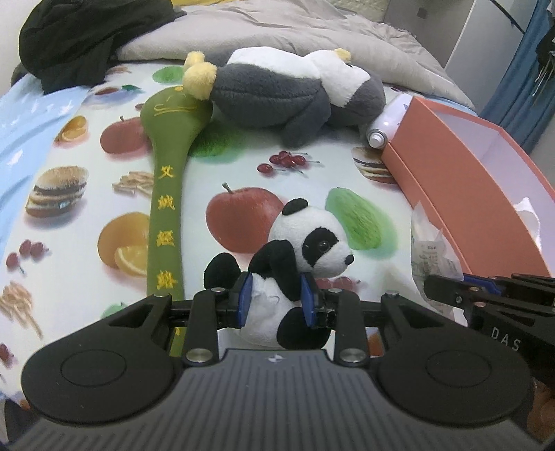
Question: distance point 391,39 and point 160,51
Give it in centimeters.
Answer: about 104.4 centimeters

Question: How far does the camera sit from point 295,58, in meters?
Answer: about 0.323 meters

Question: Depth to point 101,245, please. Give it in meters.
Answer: about 0.211 meters

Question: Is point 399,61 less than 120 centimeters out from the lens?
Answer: yep

